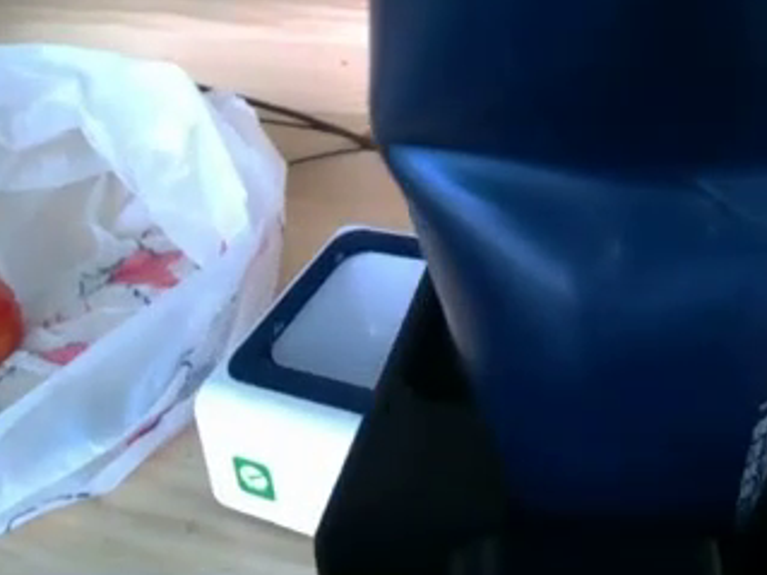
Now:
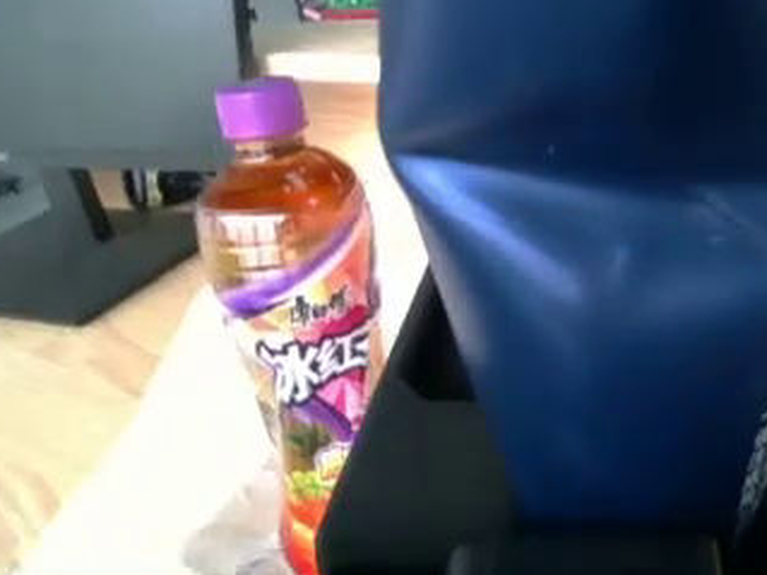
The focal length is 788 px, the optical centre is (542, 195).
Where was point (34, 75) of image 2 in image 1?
out of view
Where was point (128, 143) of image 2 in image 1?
out of view
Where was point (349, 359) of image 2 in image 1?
out of view
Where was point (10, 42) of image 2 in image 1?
out of view
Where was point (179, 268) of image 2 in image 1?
out of view
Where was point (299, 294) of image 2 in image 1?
out of view
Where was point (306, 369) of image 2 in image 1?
out of view
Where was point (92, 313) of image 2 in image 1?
out of view
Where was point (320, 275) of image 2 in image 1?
out of view
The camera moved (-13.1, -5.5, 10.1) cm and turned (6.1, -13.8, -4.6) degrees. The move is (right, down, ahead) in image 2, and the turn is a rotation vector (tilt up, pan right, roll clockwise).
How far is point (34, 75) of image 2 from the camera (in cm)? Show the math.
In image 1: out of view, so can't triangulate
Estimated depth ≈ 61.4 cm
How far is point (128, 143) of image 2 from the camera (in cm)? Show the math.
In image 1: out of view, so can't triangulate
Estimated depth ≈ 61.3 cm
